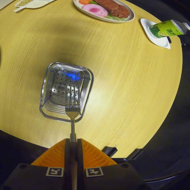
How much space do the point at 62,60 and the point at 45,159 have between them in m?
0.232

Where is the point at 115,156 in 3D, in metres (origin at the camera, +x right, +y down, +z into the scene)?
(0.092, 0.263, 0.322)

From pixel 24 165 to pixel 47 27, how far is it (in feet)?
1.078

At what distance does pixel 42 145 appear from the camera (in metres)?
0.268

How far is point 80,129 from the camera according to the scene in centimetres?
27.3

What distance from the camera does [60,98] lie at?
0.241 m

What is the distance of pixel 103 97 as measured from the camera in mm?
265

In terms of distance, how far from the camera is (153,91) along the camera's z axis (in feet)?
0.948

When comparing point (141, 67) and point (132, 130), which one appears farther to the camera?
point (132, 130)

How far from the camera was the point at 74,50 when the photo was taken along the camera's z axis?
23.0 centimetres

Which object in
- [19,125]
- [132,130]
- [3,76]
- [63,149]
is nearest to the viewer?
[63,149]

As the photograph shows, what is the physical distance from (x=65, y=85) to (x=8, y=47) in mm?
221

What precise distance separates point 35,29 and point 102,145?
45.2 centimetres

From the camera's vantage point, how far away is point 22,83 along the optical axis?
8.69 inches

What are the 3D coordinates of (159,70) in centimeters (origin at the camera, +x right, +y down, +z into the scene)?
(21.6, -9.1, 28.0)

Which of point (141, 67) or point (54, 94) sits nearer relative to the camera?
point (54, 94)

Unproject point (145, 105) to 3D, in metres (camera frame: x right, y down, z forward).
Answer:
(0.160, 0.033, 0.293)

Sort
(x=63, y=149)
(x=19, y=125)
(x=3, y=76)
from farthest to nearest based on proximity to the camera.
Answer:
(x=19, y=125), (x=3, y=76), (x=63, y=149)

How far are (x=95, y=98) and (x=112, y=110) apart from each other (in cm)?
6.3

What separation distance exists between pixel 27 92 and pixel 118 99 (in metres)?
0.245

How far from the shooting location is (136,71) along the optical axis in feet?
0.873

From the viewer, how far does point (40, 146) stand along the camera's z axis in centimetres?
26.7

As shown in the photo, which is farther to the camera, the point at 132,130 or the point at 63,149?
the point at 132,130
